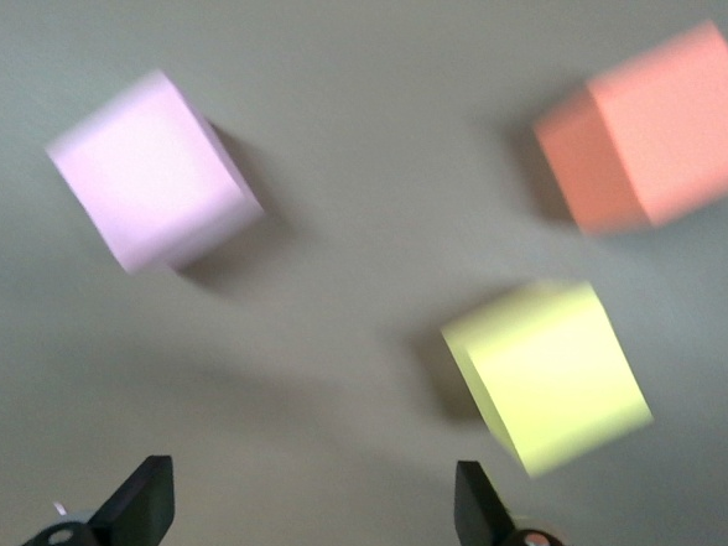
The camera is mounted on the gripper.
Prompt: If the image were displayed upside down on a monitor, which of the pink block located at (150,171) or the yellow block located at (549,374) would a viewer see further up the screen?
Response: the yellow block

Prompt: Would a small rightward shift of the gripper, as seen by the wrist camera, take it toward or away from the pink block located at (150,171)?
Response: away from

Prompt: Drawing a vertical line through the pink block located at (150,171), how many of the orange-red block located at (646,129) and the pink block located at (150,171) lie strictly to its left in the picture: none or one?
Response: none

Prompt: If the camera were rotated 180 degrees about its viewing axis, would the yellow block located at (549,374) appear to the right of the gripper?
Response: no

